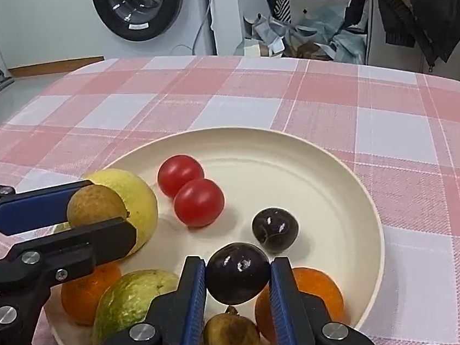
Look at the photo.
- more distant: the dark round fruit located at (236, 271) or the cream plate located at (261, 168): The cream plate.
- the dark round fruit located at (236, 271) grasp width: 2.5 cm.
